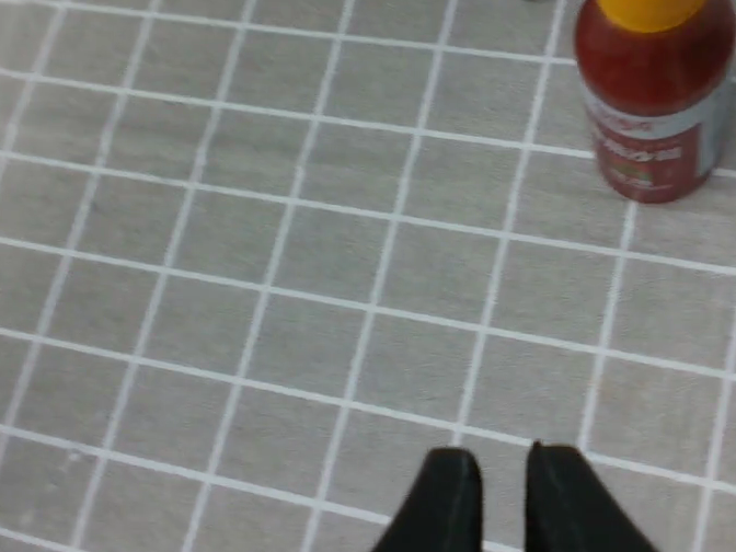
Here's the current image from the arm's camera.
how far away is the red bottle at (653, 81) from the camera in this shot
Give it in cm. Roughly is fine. 29
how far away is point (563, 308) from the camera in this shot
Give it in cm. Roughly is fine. 39
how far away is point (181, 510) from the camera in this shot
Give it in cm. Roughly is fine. 42
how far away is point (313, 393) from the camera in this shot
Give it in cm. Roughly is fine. 42
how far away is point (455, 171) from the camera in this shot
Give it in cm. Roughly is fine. 42
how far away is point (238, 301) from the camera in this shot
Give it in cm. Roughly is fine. 44
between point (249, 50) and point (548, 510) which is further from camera point (249, 50)
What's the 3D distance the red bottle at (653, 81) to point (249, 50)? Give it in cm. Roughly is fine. 23
